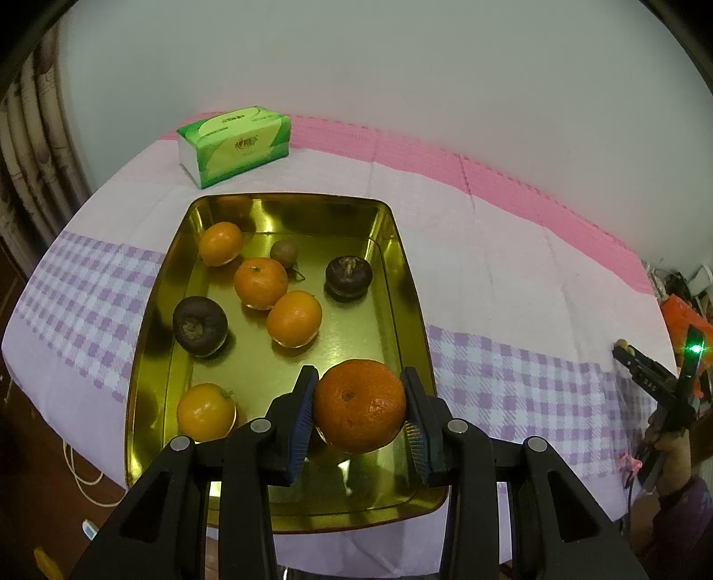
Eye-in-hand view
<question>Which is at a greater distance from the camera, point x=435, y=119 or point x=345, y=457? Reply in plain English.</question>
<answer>Point x=435, y=119 is the more distant one.</answer>
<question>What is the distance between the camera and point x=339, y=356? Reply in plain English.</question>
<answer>Maybe 19.7 centimeters.</answer>
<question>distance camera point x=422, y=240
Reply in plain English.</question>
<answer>28.5 centimeters or so.</answer>
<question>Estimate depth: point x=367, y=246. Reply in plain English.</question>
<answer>Roughly 26.0 centimeters.</answer>
